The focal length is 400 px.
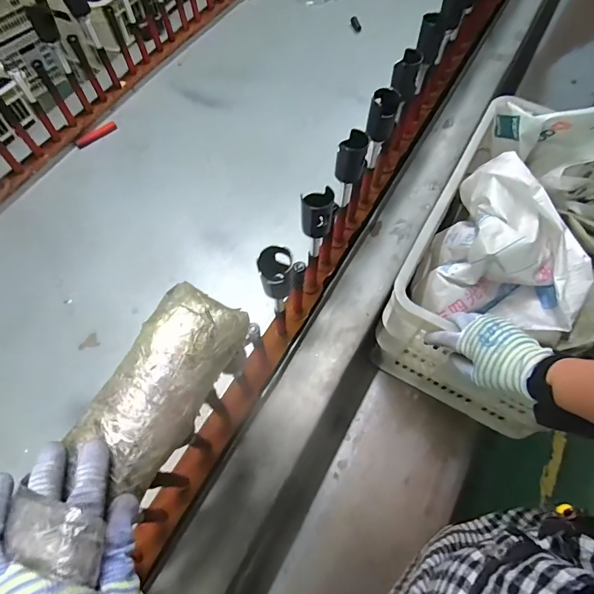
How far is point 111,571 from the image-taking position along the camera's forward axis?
24.1 centimetres

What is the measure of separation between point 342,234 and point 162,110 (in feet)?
1.953

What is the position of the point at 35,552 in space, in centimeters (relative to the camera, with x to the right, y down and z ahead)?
(-14.6, 14.2, 22.0)

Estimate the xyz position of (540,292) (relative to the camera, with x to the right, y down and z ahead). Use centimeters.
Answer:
(42.5, -0.8, 69.1)

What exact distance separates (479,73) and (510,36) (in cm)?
21.8

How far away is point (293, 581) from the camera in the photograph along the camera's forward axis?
0.685 meters

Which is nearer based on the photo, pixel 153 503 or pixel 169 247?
pixel 153 503

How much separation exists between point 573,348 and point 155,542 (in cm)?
67.2

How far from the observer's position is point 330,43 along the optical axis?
1174 millimetres

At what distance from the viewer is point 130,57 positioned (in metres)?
0.999

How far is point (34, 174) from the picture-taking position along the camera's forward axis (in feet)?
2.857

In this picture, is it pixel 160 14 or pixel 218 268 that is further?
pixel 160 14

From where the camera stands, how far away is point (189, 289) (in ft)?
1.135

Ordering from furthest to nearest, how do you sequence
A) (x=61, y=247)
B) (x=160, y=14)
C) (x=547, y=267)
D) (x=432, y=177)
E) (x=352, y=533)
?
(x=160, y=14), (x=432, y=177), (x=61, y=247), (x=352, y=533), (x=547, y=267)

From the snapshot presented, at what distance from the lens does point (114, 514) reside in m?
0.257

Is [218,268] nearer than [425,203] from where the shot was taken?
Yes

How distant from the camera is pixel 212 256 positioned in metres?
0.752

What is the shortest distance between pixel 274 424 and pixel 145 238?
46.1 cm

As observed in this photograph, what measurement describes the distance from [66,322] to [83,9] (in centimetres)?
64.5

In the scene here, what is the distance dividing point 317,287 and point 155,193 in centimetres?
42.7

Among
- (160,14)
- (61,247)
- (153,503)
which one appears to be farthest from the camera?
(160,14)

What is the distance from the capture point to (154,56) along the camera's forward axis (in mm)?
1062

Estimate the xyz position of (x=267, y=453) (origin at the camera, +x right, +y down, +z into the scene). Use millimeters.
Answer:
(-45, 243, 612)
